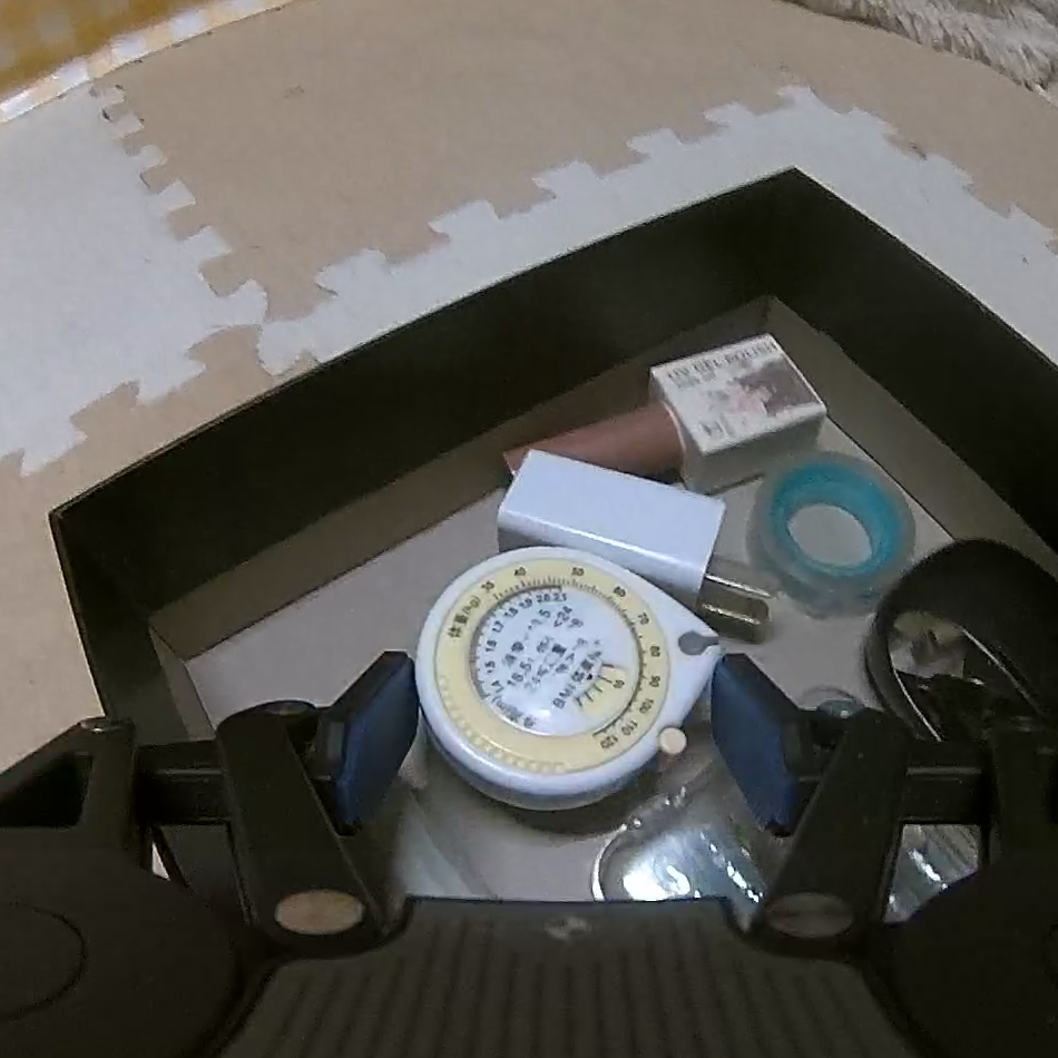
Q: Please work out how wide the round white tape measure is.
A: 2.0 inches.
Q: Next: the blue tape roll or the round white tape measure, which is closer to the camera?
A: The round white tape measure.
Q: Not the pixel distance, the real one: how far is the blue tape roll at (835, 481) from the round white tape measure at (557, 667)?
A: 4.1 inches.
